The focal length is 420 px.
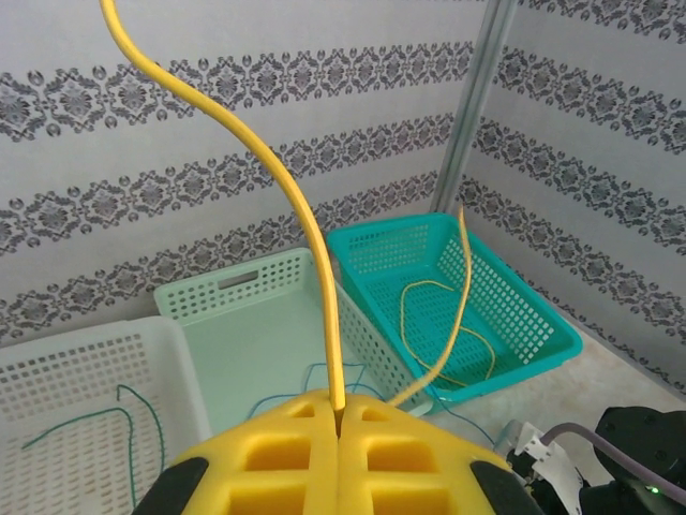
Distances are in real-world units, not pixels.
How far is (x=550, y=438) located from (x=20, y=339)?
0.664 metres

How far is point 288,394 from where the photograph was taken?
587 mm

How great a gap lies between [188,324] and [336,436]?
0.634 m

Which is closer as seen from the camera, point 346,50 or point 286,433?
point 286,433

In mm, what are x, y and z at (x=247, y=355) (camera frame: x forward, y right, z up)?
(630, -132, -141)

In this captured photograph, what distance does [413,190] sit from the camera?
0.941 m

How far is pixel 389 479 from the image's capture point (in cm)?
6.0

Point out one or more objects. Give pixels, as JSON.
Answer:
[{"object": "thin yellow cable", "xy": [302, 215]}]

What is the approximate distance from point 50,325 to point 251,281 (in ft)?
0.950

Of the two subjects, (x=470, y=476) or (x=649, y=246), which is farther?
(x=649, y=246)

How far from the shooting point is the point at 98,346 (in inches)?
20.17

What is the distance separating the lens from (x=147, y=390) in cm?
55.8

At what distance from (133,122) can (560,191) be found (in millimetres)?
721

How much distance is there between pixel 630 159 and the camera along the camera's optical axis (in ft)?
2.202

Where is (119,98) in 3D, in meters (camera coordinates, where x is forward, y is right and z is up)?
(0.487, -0.252, 0.190)

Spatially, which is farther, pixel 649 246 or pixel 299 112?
pixel 649 246

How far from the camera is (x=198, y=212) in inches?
25.15

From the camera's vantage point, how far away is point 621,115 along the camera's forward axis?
2.176ft
